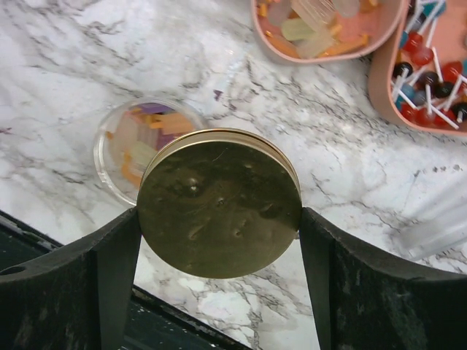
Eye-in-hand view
Edge to edge, the round gold metal lid spans 8.0 cm.
